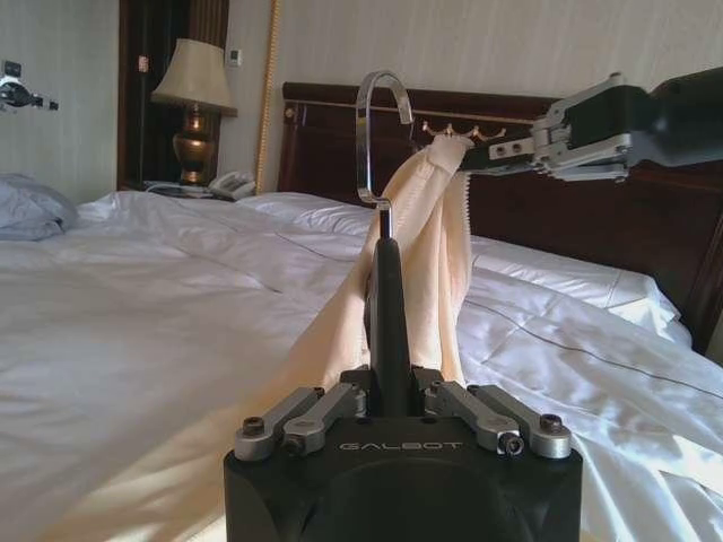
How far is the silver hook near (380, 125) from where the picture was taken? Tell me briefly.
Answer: About 6.4 ft from the camera.
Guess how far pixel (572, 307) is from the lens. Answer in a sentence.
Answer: I'd estimate 3.0 ft.
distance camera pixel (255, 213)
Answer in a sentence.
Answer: I'd estimate 5.1 ft.
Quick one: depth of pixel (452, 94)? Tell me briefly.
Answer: Close to 5.7 ft.
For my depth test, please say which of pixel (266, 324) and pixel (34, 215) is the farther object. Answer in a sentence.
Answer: It's pixel (34, 215).
